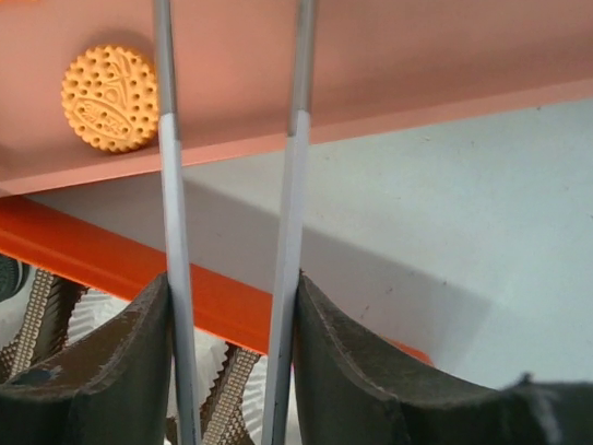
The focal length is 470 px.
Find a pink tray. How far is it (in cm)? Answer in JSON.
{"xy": [451, 44], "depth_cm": 21.0}
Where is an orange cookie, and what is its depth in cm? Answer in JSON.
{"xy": [110, 81], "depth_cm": 21.1}
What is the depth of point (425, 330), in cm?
25.9
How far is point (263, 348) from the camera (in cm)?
20.7
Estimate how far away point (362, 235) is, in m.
0.249
